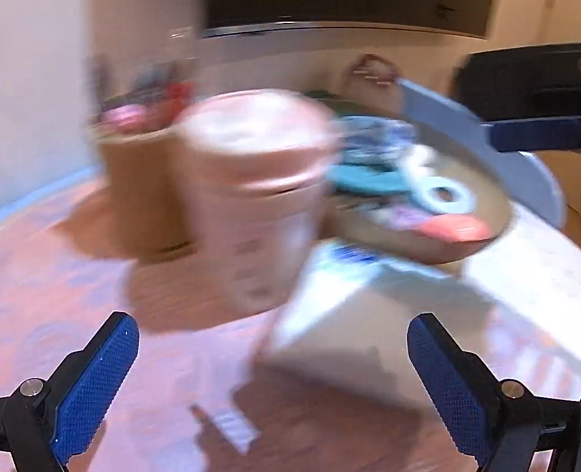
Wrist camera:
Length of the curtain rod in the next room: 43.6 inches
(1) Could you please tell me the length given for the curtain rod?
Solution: 43.6 inches
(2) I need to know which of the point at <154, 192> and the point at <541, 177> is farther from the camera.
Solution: The point at <541, 177>
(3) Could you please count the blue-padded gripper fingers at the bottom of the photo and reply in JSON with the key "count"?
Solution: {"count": 2}
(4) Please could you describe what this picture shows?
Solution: A gripper with two blue-padded fingers reaches over a patterned surface holding a tall pale pink container, a brown holder, a white box-like object and a round container full of assorted items.
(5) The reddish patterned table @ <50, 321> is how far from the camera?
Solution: 210 mm
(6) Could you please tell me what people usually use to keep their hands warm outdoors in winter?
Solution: Gloves or mittens
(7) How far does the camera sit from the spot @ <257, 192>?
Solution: 146 mm
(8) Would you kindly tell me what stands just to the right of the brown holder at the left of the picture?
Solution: It is a tall, pale pink cup-shaped container with a lid.
